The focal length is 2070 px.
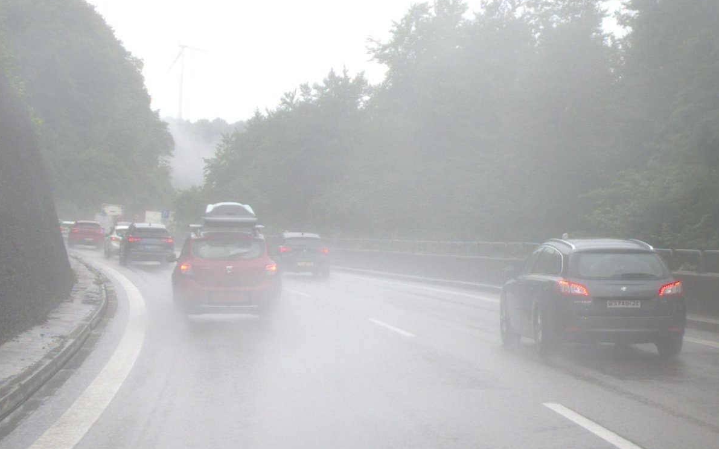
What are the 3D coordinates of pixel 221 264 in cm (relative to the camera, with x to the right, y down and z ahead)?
(-213, 60, 3204)

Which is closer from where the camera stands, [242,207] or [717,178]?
[242,207]

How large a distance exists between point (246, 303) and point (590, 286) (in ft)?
30.2

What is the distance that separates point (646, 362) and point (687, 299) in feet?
2.83

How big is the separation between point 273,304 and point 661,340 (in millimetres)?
9274

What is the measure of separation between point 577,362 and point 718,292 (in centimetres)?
182

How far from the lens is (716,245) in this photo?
55506mm

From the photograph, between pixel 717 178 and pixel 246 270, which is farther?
pixel 717 178

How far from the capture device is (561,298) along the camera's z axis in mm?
24220

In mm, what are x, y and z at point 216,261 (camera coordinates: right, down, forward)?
(-2219, 574, 32060)

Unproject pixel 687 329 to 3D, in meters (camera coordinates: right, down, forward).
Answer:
(3.81, 1.21, 23.98)

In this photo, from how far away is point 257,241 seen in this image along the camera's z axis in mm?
32326

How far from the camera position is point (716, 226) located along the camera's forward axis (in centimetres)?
5784

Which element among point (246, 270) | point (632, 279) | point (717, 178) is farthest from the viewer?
point (717, 178)

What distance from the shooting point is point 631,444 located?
1481 centimetres

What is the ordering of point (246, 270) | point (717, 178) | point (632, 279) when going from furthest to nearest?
point (717, 178)
point (246, 270)
point (632, 279)

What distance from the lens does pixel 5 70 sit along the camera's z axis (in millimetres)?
32477

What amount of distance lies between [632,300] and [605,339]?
0.59 metres

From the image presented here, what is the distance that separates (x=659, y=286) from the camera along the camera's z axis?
23933 millimetres

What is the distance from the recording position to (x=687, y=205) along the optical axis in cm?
5875

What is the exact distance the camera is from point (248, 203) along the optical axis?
106ft

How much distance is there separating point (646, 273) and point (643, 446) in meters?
9.43
